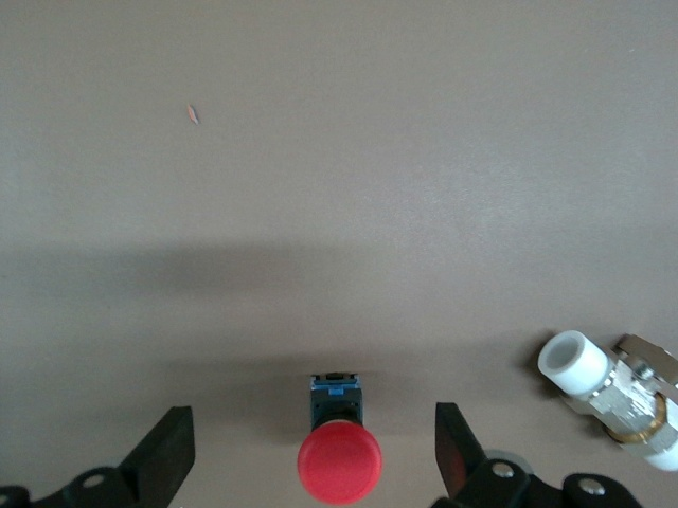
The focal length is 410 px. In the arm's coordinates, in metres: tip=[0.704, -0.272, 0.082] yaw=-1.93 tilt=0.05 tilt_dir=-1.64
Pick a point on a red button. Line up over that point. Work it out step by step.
Red button: at (340, 454)
Spot straight below the gripper: (318, 347)
Error right in the picture ≈ 0.011 m
Error up in the picture ≈ -0.028 m
Picture right, in the arm's axes = (cos(yaw), sin(yaw)) = (cos(-1.93), sin(-1.93)) = (-0.352, -0.936)
Picture up, in the arm's axes = (-sin(yaw), cos(yaw)) = (0.936, -0.352)
Move = error right × picture right + error up × picture up = 0.011 × (-0.352, -0.936) + (-0.028) × (0.936, -0.352) = (-0.030, 0.000) m
New position = tip + move = (0.704, -0.272) + (-0.030, 0.000) = (0.674, -0.272) m
Length of the move = √((-0.030)² + 0.000²) = 0.030 m
Lined up already (within 0.02 m)? 0.030 ≥ 0.02, so no
